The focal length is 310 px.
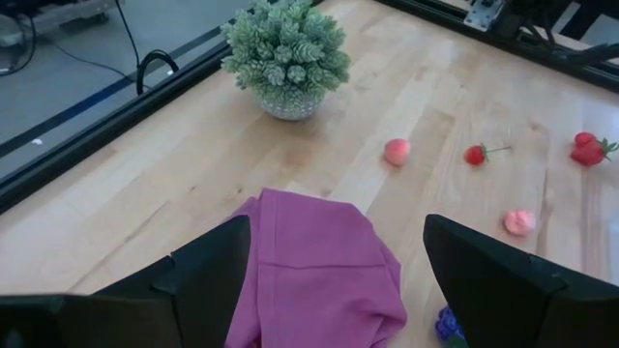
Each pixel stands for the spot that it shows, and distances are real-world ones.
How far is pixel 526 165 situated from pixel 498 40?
332 mm

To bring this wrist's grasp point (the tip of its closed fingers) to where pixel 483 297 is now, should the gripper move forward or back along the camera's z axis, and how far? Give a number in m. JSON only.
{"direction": "back", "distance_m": 0.033}

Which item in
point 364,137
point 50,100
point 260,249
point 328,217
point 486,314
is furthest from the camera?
point 50,100

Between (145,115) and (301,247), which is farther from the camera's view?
(145,115)

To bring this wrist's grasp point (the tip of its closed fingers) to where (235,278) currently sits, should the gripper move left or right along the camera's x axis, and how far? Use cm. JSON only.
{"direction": "left", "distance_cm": 3.2}

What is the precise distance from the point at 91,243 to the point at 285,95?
251mm

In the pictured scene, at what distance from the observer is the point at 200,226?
324 mm

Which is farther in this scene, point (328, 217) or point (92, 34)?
point (92, 34)

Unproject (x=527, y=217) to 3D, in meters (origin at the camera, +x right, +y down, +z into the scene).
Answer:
(0.244, 0.047, 0.351)

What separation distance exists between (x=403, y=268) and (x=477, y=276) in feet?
0.85

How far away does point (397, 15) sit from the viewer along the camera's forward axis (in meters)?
0.67

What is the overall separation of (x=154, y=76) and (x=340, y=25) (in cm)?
143.0

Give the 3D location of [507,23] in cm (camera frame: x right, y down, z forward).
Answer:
(38.7, -30.4, 61.5)

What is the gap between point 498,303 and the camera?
0.07 metres

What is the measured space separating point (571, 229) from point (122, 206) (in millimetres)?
518

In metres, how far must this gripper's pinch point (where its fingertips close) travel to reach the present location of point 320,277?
0.18

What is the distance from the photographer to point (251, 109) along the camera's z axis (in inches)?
17.29

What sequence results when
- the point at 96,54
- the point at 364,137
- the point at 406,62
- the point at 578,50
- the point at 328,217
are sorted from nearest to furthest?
the point at 328,217 < the point at 364,137 < the point at 406,62 < the point at 578,50 < the point at 96,54

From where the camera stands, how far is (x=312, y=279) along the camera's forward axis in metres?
0.28

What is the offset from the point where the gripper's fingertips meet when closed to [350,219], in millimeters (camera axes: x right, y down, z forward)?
(27, 23, 197)

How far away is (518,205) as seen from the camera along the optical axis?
0.39 m

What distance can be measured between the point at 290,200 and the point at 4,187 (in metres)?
0.28

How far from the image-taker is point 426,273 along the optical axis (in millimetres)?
321

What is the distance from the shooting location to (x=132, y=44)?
6.040 ft

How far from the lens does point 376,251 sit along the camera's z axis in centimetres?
29.9

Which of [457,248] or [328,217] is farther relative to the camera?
[328,217]

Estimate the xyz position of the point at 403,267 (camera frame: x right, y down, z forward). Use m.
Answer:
(0.095, 0.094, 0.322)
